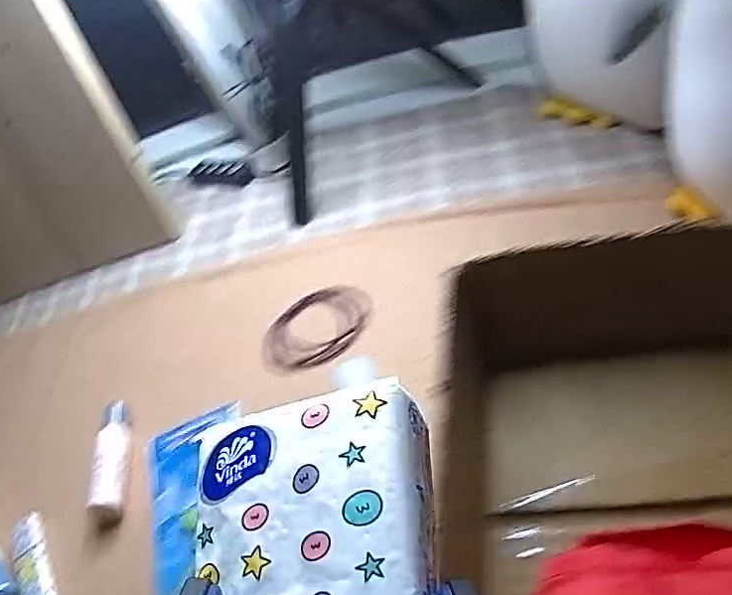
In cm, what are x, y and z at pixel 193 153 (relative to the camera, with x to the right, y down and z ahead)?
(-15.8, -14.1, 55.6)

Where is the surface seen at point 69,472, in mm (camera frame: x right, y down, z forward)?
(-188, 104, 343)

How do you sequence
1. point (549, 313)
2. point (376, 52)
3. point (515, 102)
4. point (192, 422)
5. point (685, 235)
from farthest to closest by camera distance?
point (376, 52) → point (515, 102) → point (192, 422) → point (549, 313) → point (685, 235)

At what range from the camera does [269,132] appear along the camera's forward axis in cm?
51.5

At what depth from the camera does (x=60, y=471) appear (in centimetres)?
34.6

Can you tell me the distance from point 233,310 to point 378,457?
0.284 metres

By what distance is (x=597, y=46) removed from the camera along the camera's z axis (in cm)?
34.0

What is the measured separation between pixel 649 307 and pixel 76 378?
0.367 m

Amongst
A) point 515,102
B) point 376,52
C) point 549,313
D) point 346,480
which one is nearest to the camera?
point 346,480

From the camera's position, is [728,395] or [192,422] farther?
[192,422]

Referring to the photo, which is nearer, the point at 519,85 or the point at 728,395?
the point at 728,395

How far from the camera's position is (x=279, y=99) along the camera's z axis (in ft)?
1.306

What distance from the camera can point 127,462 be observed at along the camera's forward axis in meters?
0.329

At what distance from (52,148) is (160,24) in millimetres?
149

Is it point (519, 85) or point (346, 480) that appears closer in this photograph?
point (346, 480)

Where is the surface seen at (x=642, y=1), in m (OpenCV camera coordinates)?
(0.141, -0.161, 0.270)

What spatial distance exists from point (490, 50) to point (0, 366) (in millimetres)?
491

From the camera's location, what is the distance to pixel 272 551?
0.358 ft

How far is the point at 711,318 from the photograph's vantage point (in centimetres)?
24.7

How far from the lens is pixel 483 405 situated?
0.260m

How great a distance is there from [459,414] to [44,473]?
0.286 meters

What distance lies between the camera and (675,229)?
225mm

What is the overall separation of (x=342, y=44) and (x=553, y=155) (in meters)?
0.234
